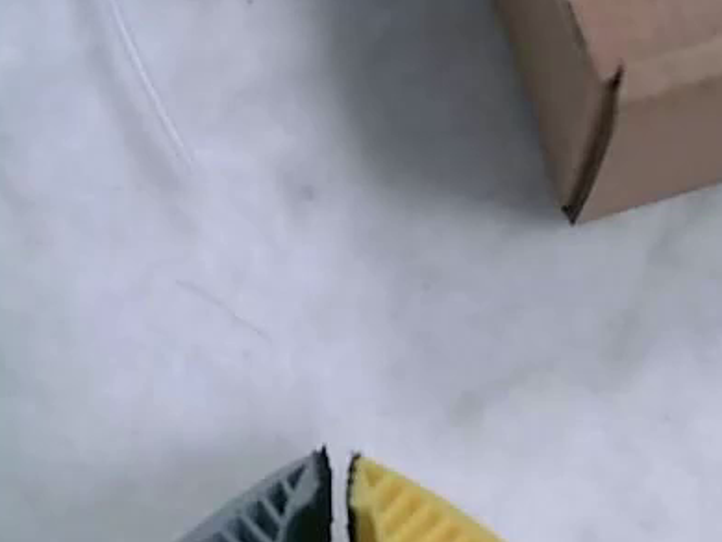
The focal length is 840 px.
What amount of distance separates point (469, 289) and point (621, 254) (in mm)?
34

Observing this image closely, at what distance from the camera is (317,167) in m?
0.196

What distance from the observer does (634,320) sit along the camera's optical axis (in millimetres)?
182

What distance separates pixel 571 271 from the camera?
18.5 centimetres

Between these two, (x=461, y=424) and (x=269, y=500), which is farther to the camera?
(x=461, y=424)

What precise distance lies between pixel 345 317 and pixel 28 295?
0.246ft

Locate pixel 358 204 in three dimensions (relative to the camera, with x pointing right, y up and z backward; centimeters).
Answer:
(-0.1, 1.5, -19.4)

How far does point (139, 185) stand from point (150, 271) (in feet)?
0.067

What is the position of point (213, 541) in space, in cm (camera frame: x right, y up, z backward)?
(-2.0, -3.7, -11.2)

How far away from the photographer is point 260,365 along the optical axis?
19.0 centimetres

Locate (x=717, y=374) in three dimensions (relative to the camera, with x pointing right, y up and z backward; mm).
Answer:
(76, -22, -177)

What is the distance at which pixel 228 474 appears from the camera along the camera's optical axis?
7.31 inches

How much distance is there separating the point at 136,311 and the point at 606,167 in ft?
0.357

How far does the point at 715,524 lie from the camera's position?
0.171 m

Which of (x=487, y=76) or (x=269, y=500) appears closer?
(x=269, y=500)

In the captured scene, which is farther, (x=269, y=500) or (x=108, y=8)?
(x=108, y=8)

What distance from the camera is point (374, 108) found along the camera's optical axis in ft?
0.646

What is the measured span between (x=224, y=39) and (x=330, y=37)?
0.082ft

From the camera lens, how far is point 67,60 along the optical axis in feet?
0.677

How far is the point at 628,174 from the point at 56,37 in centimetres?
13.7

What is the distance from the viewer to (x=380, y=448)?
0.183m
